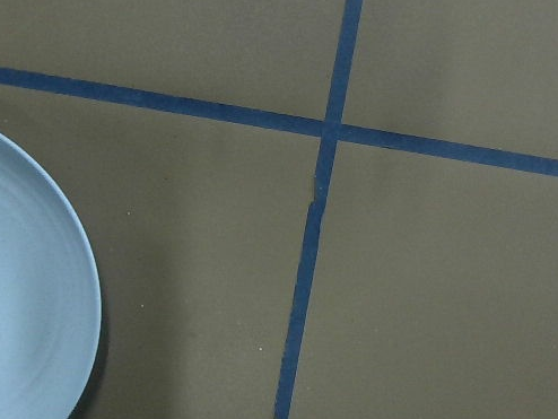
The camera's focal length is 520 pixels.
Q: What's the straight distance from the surface at (156, 86) over to the surface at (175, 238)? Roughly is fine. Write numbers in words.
A: Ninety-three millimetres
Q: Depth of the surface at (194, 294) from the viewer? Roughly is fine. Write numbers in words.
A: Three hundred twenty-three millimetres
Q: how far away is the surface at (57, 134) from the camera in this shot
Roughly is fine. Write numbers in words.
A: Three hundred eleven millimetres
Q: Along the viewing direction, how far away is the surface at (262, 192)? Roughly is fine. Write numbers in words.
A: Three hundred twenty millimetres
Q: So how far is the surface at (57, 134) from the surface at (194, 294)? Roughly is fine. Write numbers in words.
A: One hundred twenty-seven millimetres
